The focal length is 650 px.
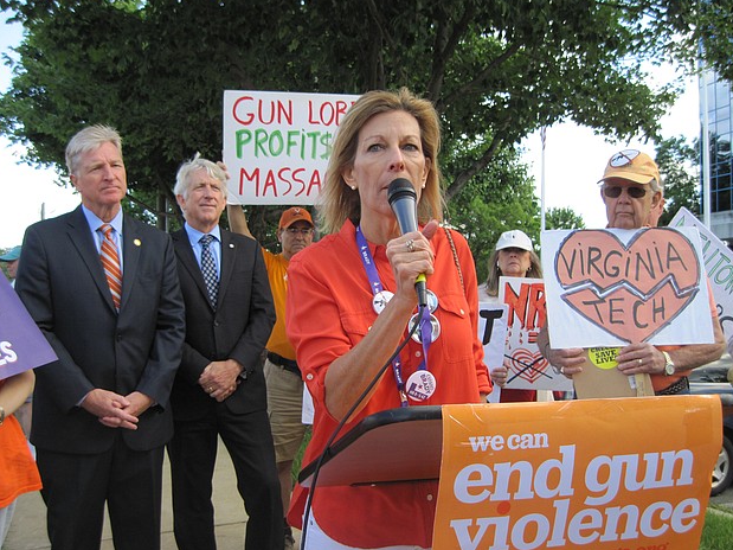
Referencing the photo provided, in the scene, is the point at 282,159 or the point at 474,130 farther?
the point at 474,130

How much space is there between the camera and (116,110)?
1128 cm

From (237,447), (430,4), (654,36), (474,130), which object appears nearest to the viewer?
(237,447)

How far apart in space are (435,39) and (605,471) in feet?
26.9

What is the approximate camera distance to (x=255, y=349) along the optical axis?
3793 mm

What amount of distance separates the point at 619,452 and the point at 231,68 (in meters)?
8.28

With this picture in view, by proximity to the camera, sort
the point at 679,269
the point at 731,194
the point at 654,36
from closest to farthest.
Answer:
the point at 679,269
the point at 654,36
the point at 731,194

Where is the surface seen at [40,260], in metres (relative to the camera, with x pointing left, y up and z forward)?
(1.55, 0.07, 3.08)

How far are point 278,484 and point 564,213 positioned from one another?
5574 cm

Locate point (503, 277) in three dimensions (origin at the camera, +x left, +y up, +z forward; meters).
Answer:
(-0.99, -0.02, 4.72)

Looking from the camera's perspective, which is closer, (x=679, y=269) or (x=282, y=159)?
(x=679, y=269)

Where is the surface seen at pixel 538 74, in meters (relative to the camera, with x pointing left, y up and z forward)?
(-2.62, 3.07, 10.04)

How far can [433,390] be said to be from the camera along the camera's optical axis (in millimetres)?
1775

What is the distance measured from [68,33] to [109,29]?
0.58 meters

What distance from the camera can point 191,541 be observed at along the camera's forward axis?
149 inches

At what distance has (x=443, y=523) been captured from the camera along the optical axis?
1380mm

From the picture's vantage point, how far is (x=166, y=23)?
815 centimetres

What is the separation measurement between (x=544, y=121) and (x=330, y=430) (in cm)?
905

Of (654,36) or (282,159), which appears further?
(654,36)

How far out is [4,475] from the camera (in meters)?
2.51

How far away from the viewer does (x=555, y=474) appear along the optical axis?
140 centimetres

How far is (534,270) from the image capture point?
526 centimetres

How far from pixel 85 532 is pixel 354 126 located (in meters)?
2.35
